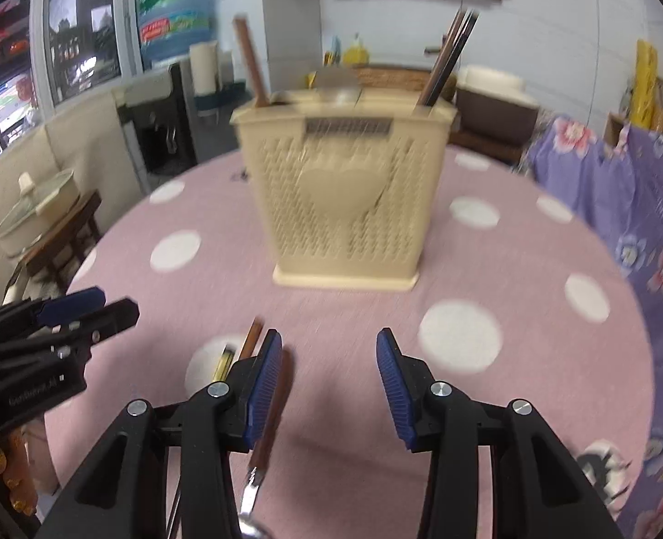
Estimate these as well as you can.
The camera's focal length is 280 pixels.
- the spot at (525, 198) range from camera: 36 centimeters
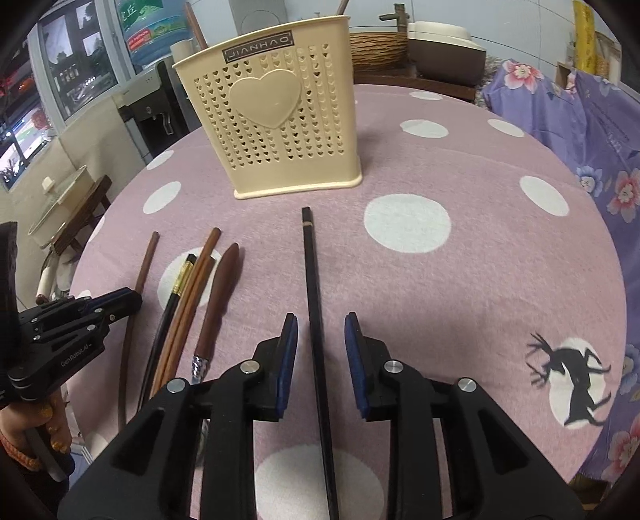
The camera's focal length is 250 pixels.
- the spot at (203, 406) range from camera: 6 centimeters
